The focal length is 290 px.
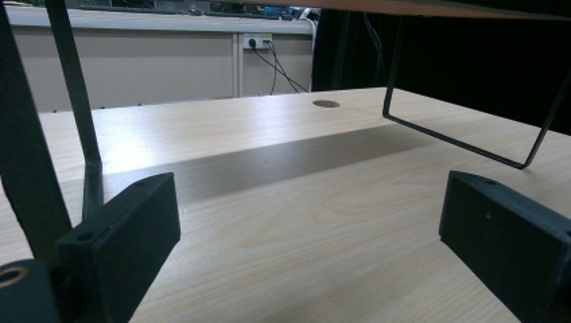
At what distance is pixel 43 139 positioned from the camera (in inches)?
3.56

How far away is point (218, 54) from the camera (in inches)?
52.97

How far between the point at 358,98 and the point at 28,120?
710 mm

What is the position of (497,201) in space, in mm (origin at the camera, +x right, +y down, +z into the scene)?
(56, 10, 77)

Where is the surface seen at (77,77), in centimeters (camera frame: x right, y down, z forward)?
(-18.7, -7.6, 26.0)

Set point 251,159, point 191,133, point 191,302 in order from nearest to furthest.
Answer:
point 191,302 → point 251,159 → point 191,133

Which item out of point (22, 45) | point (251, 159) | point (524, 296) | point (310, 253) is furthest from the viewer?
point (22, 45)

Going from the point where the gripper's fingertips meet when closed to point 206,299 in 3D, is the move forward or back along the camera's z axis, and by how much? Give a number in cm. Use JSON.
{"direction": "forward", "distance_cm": 7.4}

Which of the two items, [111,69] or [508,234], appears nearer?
[508,234]

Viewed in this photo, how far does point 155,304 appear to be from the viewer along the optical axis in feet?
0.593

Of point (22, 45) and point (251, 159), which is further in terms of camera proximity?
point (22, 45)

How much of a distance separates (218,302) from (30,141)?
0.463 feet

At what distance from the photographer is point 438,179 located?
36.0cm

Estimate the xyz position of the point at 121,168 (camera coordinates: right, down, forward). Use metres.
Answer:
(-0.188, 0.008, 0.333)

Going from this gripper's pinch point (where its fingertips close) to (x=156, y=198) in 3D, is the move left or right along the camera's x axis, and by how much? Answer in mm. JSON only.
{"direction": "left", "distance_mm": 47}

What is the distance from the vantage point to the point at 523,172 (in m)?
0.395

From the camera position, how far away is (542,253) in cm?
6.5

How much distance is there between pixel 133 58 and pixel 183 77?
0.209 metres

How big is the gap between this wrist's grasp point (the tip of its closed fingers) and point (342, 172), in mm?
254

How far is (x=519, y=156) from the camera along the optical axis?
451 millimetres

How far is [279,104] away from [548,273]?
1.951 ft

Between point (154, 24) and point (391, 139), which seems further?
point (154, 24)

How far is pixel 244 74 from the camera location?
1.443 m

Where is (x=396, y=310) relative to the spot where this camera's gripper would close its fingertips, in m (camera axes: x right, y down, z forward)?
(0.062, 0.089, 0.075)

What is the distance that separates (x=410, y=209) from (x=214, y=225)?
19.3 cm

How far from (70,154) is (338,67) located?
118.9 centimetres

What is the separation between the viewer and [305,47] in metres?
1.544
